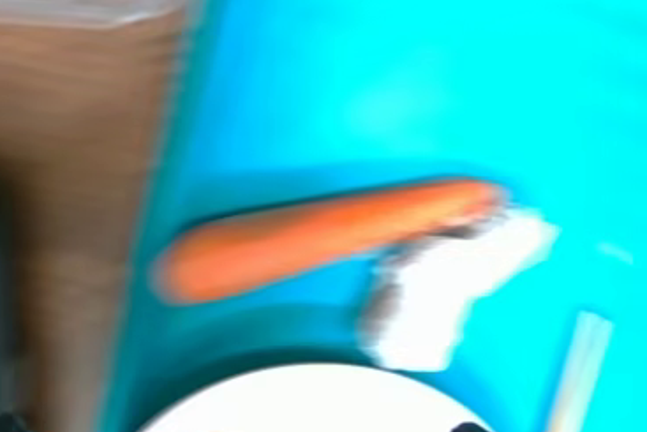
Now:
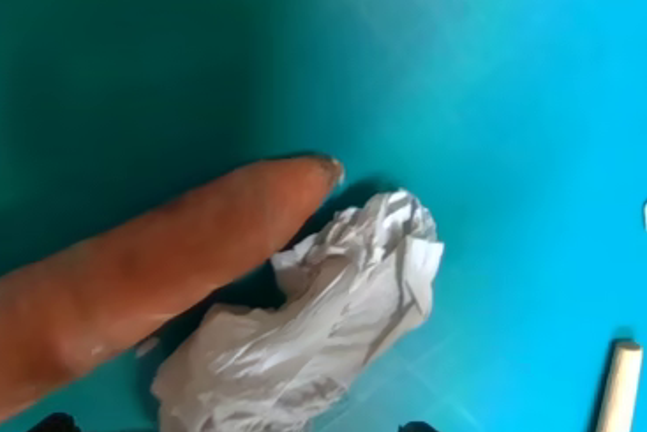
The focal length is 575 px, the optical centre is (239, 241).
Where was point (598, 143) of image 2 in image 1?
[595, 209]
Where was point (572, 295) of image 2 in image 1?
[572, 279]
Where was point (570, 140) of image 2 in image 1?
[585, 204]
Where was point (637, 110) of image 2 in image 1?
[612, 199]
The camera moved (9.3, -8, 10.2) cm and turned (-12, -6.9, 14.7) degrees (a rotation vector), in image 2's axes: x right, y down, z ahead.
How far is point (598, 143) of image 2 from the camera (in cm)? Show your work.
Same point in image 1: (595, 209)
Lens distortion: small
Without the rotation = (595, 209) rotated by (12, 6.9, -14.7) degrees = (682, -37)
Disparity in y = -37 - 143 = -180 px
Pixels from centre = -37 - 241 = -278 px
Depth = (focal length * move down - pixels from centre * move ahead) / disparity = (575 * (-8) - (-278) * 10.2) / (-180) = (-4600 - (-2835.6)) / (-180) = -1764.4 / (-180) = 9.8 cm
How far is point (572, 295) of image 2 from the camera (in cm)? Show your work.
Same point in image 1: (572, 279)
Lens distortion: small
Without the rotation = (572, 279) rotated by (12, 6.9, -14.7) degrees = (664, 52)
Disparity in y = 52 - 295 = -243 px
Pixels from centre = 52 - 241 = -189 px
Depth = (focal length * move down - pixels from centre * move ahead) / disparity = (575 * (-8) - (-189) * 10.2) / (-243) = (-4600 - (-1927.8)) / (-243) = -2672.2 / (-243) = 11.0 cm
